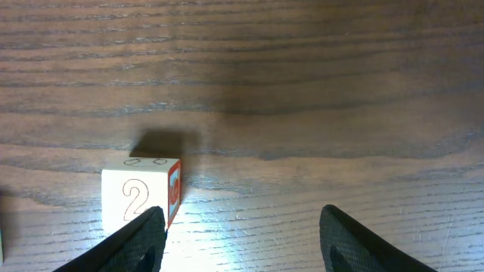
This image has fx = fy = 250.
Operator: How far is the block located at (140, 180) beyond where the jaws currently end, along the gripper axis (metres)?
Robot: Roughly 0.021m.
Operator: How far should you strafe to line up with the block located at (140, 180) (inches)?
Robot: Left: 1.8in.
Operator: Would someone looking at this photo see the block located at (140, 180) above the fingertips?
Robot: Yes.
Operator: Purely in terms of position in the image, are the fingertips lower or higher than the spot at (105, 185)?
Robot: Lower.
